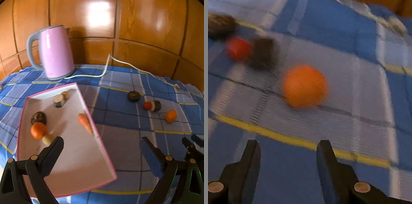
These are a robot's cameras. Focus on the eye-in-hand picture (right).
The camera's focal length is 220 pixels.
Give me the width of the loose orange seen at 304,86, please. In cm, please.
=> Just about 4.2 cm.
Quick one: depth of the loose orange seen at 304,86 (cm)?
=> Somewhere near 18.6 cm.
